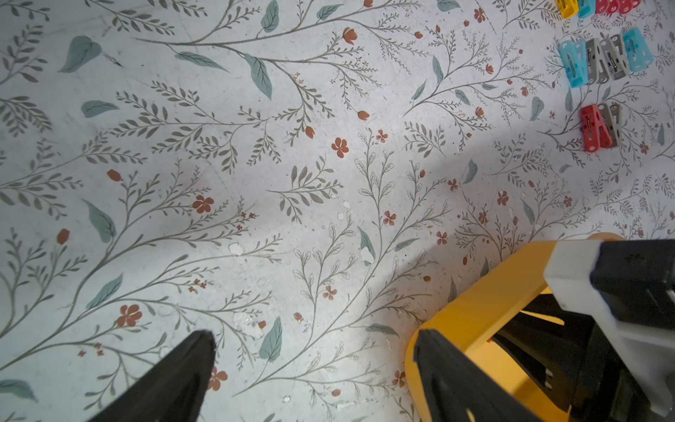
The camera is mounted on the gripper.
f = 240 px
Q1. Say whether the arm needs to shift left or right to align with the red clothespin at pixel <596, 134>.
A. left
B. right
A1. B. right

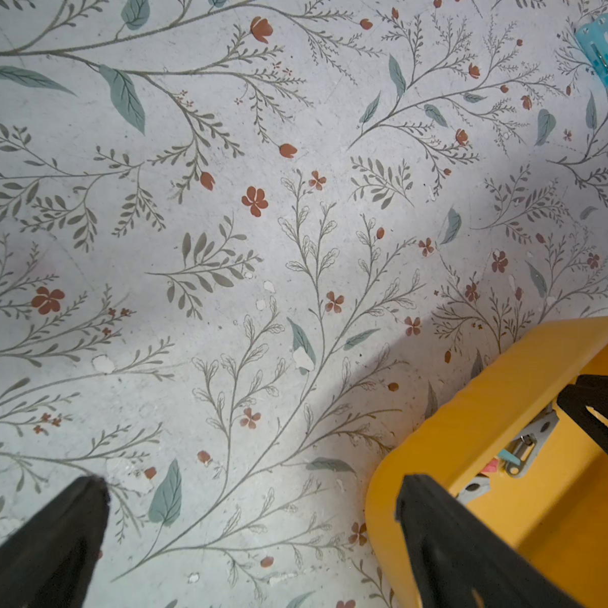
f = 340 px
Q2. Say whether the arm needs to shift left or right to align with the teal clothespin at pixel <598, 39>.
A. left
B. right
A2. B. right

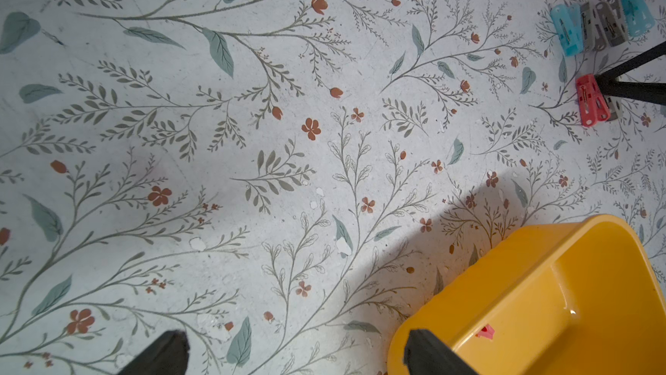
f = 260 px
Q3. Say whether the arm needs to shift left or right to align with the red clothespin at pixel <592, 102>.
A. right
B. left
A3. A. right

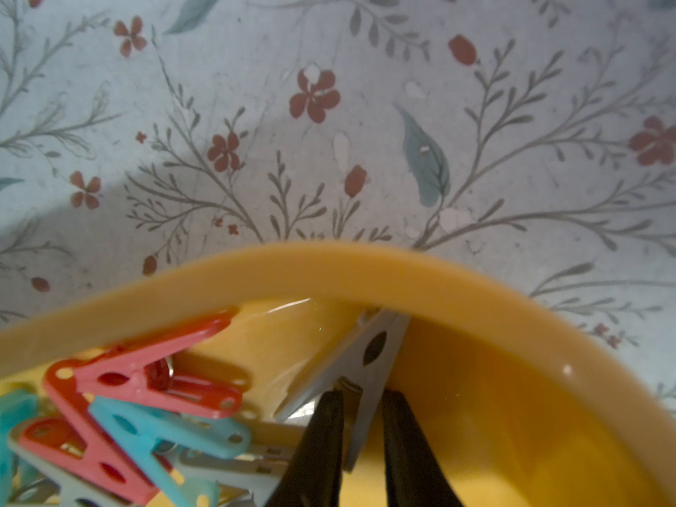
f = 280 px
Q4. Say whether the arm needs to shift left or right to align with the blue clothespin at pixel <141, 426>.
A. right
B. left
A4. B. left

